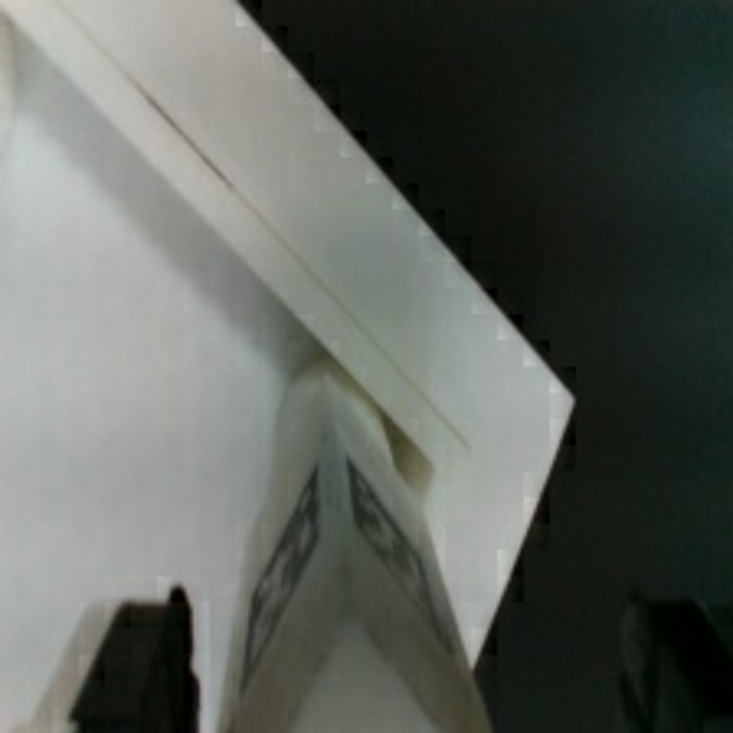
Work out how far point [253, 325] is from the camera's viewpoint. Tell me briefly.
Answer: It's about 146 millimetres away.
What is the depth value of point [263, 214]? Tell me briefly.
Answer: About 116 millimetres from the camera.
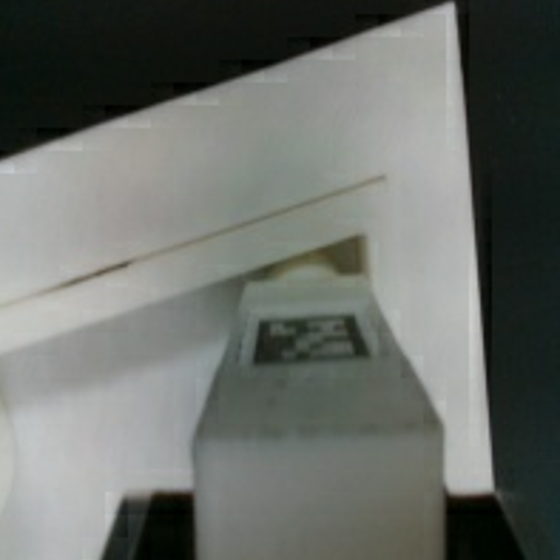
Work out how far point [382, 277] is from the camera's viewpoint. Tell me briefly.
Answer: It's about 113 millimetres away.
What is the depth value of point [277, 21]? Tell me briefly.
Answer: About 136 millimetres from the camera.
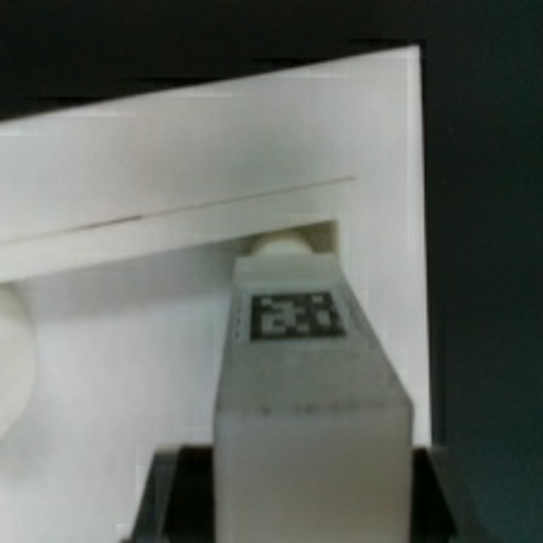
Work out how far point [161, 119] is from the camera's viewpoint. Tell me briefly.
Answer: It's about 114 millimetres away.
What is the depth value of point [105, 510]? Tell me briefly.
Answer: About 157 millimetres from the camera.
